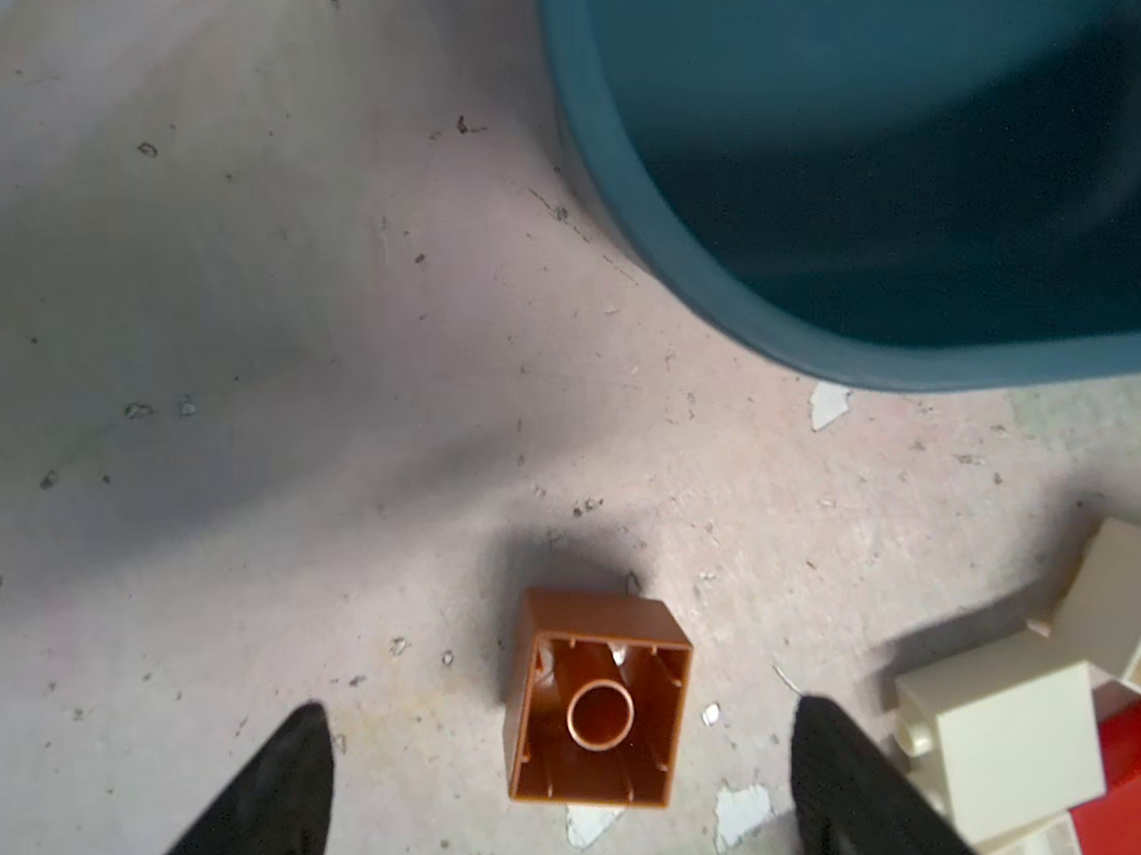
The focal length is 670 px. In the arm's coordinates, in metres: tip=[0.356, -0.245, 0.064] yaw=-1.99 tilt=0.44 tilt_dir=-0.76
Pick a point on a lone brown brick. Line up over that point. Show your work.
Lone brown brick: pixel (602, 701)
Where the gripper would land: (524, 601)
Error right in the image: about 0.015 m
Error up in the image: about -0.019 m
Image right, in the arm's axes = (cos(yaw), sin(yaw)) = (cos(-1.99), sin(-1.99)) = (-0.407, -0.913)
Image up, in the arm's axes = (-sin(yaw), cos(yaw)) = (0.913, -0.407)
Move = error right * image right + error up * image up = 0.015 * (-0.407, -0.913) + (-0.019) * (0.913, -0.407) = (-0.023, -0.006) m
New position = tip + move = (0.356, -0.245) + (-0.023, -0.006) = (0.333, -0.251) m
Distance to move = sqrt((-0.023)^2 + (-0.006)^2) = 0.024 m
Already lined up (within 0.02 m)? 0.024 >= 0.02, so no
